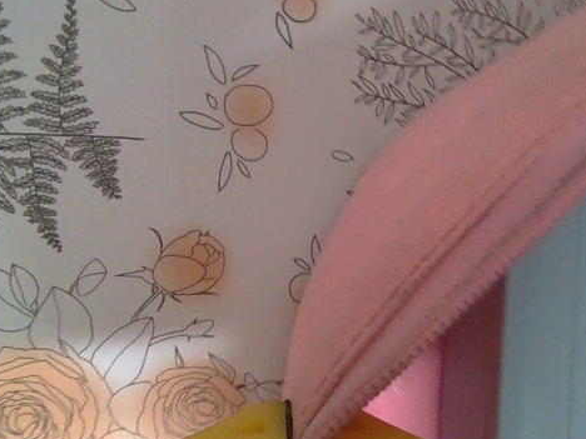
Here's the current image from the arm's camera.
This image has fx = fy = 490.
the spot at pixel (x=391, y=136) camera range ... 14 cm
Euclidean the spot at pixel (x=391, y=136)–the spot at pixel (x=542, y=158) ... 7 cm
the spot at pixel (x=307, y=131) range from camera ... 13 cm
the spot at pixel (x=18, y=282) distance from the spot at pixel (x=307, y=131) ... 8 cm
